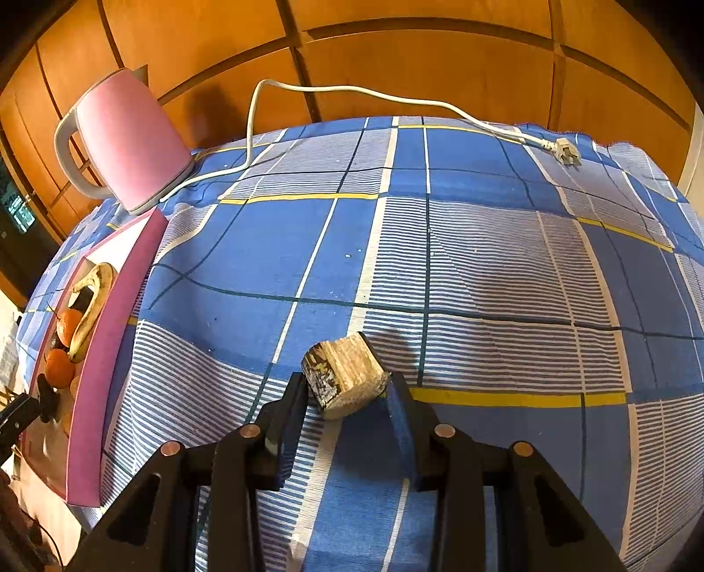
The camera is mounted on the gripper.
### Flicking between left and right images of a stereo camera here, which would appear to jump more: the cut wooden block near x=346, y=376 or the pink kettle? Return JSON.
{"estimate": "the cut wooden block"}

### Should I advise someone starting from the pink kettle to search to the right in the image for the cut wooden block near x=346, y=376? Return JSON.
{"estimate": "yes"}

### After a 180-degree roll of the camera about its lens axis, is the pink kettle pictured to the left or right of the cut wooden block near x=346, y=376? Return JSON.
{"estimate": "right"}

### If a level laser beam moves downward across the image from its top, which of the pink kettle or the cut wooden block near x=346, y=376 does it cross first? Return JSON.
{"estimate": "the pink kettle"}

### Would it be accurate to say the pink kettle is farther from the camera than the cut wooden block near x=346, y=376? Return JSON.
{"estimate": "yes"}

